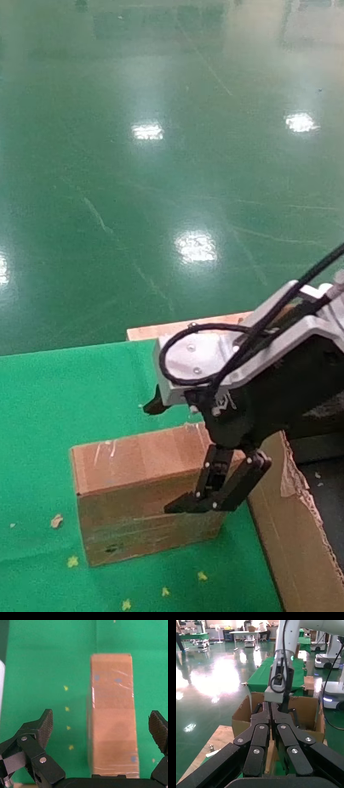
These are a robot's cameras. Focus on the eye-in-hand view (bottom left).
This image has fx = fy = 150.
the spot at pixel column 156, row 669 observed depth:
408mm.
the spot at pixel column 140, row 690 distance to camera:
403mm.
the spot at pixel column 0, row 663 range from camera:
457mm.
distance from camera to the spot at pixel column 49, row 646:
451mm.
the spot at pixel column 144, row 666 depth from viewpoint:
413mm.
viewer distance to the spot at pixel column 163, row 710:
389mm.
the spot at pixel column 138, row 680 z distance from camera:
408mm.
